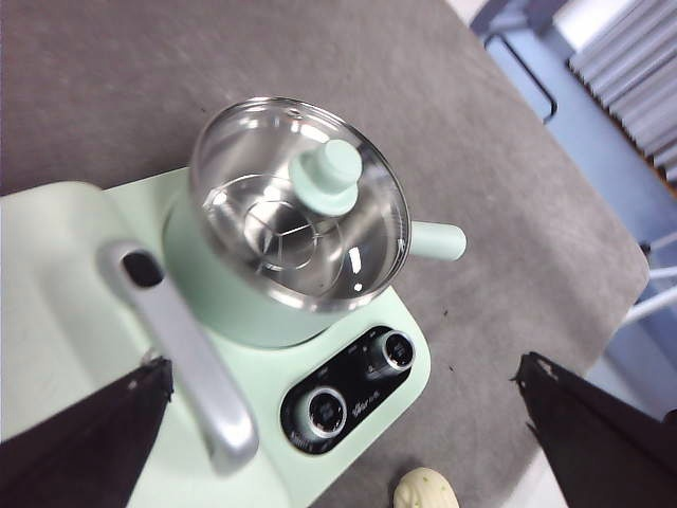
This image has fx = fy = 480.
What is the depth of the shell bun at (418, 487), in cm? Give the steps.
True size: about 4.8 cm
Opposite edges: (396, 487), (451, 487)
Size in pixels = 451 - 396 = 55 px
Distance from the camera = focal length * true size / size in pixels = 480 * 4.8 / 55 = 41.9 cm
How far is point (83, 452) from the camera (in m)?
0.088
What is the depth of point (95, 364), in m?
0.262
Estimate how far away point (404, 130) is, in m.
0.647
